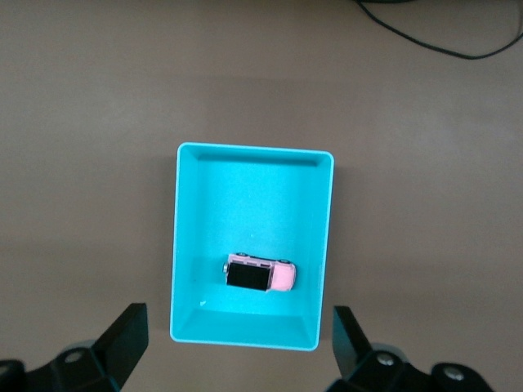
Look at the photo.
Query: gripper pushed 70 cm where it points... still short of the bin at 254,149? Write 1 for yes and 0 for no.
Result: 0
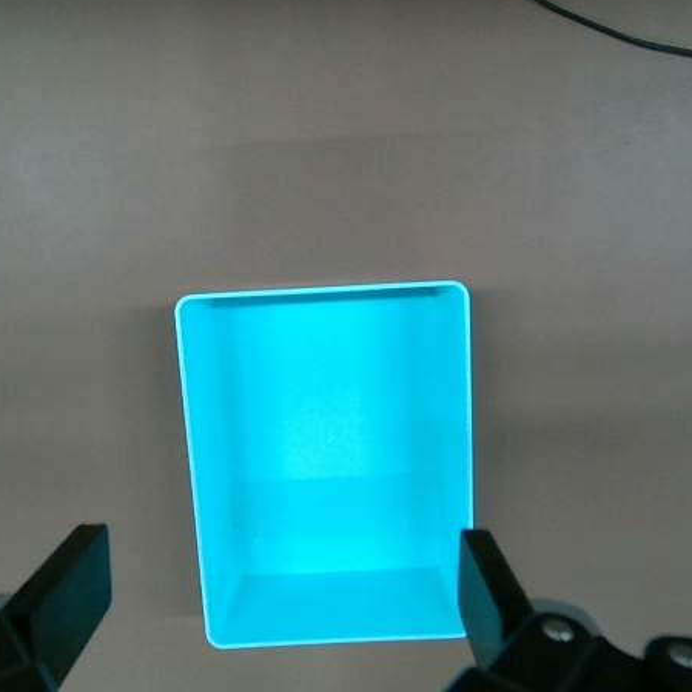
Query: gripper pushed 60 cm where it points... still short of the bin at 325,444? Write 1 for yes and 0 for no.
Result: 0
